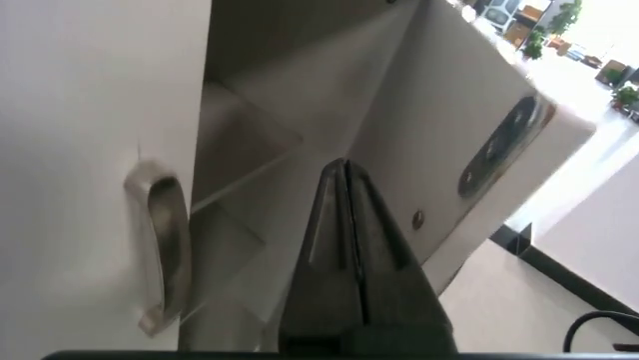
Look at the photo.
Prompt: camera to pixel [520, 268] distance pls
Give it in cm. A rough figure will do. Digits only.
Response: 132

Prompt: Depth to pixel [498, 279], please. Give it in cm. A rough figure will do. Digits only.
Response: 124

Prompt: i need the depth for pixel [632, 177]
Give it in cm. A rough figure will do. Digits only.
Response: 105

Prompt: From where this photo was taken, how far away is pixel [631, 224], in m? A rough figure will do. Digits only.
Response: 1.07

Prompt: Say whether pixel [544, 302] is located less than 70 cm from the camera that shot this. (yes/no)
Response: no

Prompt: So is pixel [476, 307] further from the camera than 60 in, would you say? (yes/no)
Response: no

